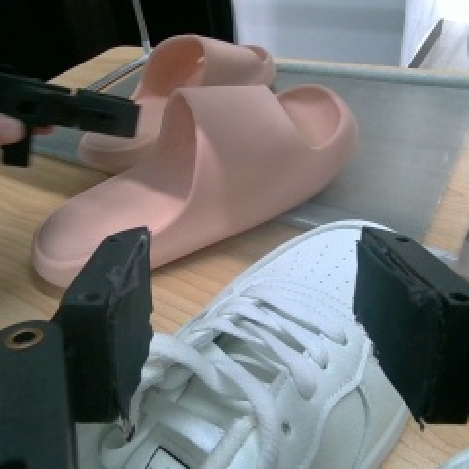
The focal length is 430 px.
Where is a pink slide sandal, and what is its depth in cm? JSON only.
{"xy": [255, 149], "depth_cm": 27.0}
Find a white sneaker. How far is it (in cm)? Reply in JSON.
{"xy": [266, 393], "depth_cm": 12.2}
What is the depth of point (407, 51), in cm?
165.5
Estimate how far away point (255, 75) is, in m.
0.436
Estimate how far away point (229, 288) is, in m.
0.205
